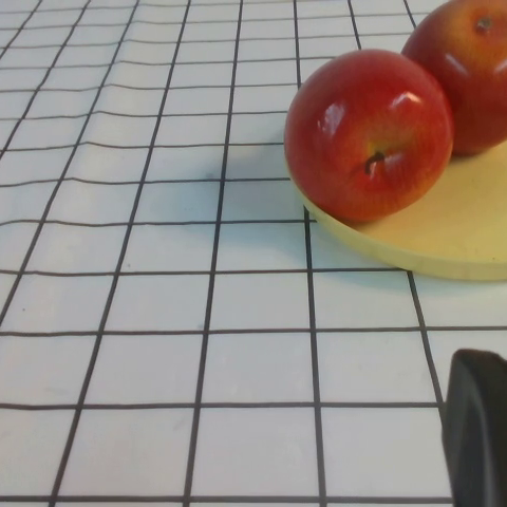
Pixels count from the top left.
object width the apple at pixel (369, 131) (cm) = 8.0
